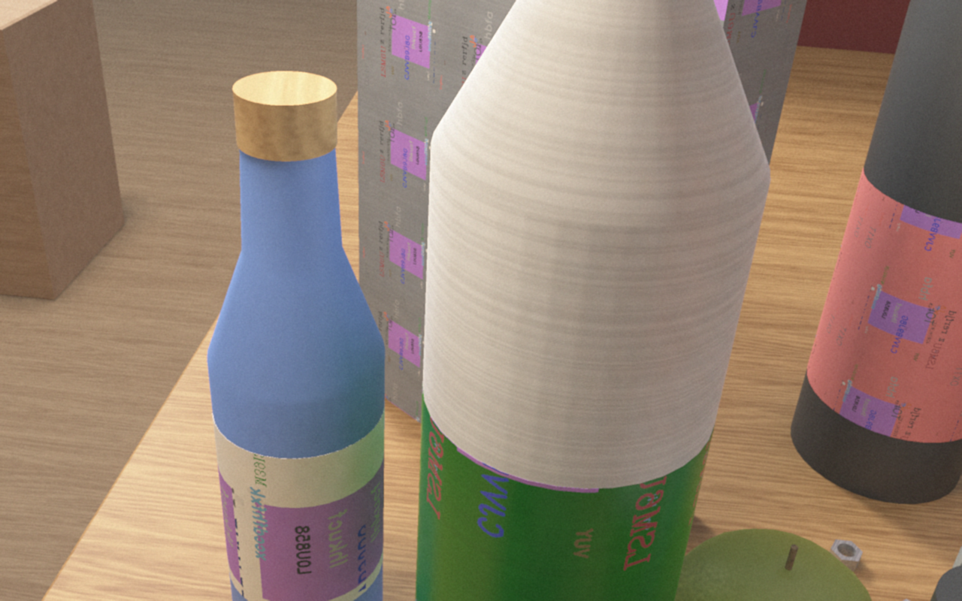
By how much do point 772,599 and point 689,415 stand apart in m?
0.114

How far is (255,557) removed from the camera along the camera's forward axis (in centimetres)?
34.8

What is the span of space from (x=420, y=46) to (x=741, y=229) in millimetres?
230

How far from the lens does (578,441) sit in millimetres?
249

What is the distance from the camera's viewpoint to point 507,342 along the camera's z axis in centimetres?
24.1

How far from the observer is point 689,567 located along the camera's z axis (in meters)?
0.359

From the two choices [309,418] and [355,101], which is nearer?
[309,418]

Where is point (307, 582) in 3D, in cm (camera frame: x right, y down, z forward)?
(-6.2, 10.2, 35.1)

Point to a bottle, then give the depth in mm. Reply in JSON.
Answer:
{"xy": [297, 365], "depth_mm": 307}

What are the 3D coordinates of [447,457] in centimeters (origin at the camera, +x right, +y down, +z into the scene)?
(-0.9, 4.4, 27.5)

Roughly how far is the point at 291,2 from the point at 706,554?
4069mm

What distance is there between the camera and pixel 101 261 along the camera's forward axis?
2.157 metres

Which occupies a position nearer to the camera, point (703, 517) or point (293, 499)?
point (293, 499)

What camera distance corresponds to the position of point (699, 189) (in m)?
0.222

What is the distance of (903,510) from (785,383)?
0.361ft

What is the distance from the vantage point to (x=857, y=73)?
1120 mm

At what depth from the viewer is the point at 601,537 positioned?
26.7cm

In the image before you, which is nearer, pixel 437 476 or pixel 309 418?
pixel 437 476
